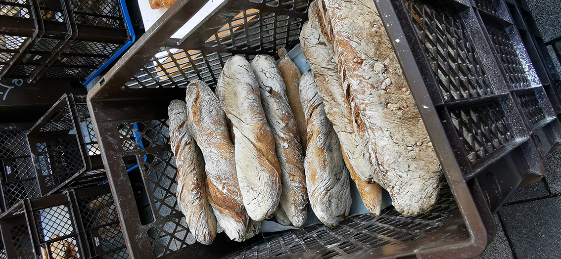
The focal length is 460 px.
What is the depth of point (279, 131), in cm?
99.4
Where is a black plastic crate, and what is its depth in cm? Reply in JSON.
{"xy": [66, 147], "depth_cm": 166.6}
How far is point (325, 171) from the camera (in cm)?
93.0
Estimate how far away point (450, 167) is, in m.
0.629
